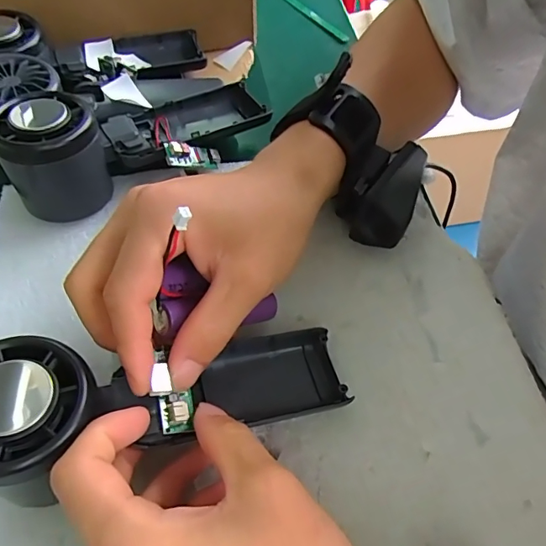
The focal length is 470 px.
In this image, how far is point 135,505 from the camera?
0.459ft

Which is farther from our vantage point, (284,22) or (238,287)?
(284,22)

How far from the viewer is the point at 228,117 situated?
338 millimetres

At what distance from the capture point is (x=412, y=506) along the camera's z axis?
0.663 ft

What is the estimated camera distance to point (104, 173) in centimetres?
29.6

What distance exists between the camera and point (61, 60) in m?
0.35

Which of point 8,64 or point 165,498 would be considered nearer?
point 165,498

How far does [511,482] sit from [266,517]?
131mm

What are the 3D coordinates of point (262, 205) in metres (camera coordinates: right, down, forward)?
(-0.005, -0.029, 0.209)

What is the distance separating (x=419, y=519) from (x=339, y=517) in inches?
1.37

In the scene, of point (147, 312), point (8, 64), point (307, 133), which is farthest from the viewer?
point (8, 64)

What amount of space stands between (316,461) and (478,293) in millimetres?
133

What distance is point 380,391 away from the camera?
0.23 metres

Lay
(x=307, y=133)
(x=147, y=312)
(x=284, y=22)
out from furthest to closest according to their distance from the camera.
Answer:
(x=284, y=22) > (x=307, y=133) > (x=147, y=312)

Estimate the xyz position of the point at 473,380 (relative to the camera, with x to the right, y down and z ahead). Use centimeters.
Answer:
(10.2, 5.6, 23.7)

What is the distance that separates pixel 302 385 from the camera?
0.23 m

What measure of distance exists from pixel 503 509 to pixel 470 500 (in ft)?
0.05

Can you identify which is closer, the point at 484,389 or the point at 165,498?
the point at 165,498

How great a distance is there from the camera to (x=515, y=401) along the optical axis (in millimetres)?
229

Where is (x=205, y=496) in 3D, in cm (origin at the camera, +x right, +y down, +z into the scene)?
(-2.9, 9.6, 19.5)

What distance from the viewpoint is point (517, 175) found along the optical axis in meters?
0.33

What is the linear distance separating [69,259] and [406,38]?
253 mm

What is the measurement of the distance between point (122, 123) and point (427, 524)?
27.9 cm
